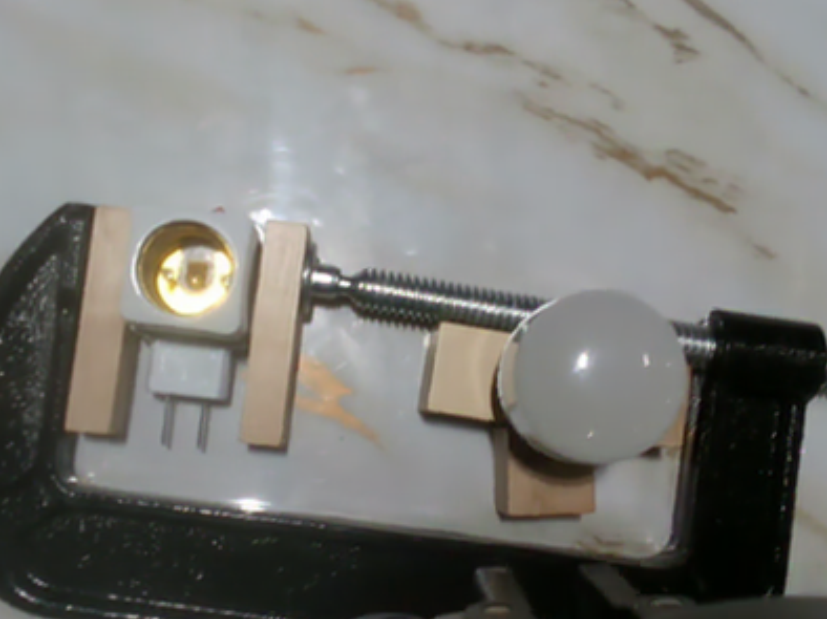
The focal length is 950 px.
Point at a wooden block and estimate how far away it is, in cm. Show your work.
Position in the image: (276, 313)
Edges: (264, 444), (286, 223)
Size in the image = sqrt((286 - 264)**2 + (444 - 223)**2) = 222 px
Real size ~ 7.5 cm
Distance = focal length * real size / size in the image = 950 * 7.5 / 222 = 32.1 cm
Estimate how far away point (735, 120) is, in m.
0.36
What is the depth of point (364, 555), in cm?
32.9
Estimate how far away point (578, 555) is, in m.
0.33
